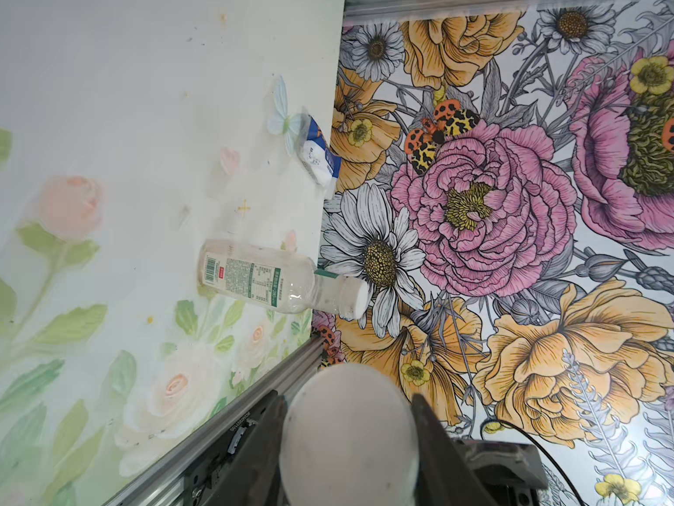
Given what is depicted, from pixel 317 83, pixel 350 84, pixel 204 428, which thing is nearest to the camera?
pixel 204 428

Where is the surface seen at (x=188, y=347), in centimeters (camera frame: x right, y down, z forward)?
(-18.3, 10.9, 37.7)

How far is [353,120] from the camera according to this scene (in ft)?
2.25

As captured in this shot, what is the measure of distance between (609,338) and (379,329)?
0.45 metres

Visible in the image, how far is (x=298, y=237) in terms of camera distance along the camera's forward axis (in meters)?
0.57

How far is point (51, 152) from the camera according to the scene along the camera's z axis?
0.755 feet

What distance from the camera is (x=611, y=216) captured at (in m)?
0.51

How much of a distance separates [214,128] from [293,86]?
188 millimetres

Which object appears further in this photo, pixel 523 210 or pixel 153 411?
pixel 523 210

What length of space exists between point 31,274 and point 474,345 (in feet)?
2.24

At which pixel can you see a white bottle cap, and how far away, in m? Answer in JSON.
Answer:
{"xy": [349, 428], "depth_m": 0.085}

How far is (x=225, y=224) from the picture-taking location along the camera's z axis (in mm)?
399

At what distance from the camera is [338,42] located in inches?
23.32

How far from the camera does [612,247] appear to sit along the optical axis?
20.12 inches

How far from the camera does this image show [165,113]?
0.30 m

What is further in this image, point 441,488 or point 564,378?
point 564,378

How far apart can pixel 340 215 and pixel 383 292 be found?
0.672ft

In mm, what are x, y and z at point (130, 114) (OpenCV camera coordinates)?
(-186, -118, 273)
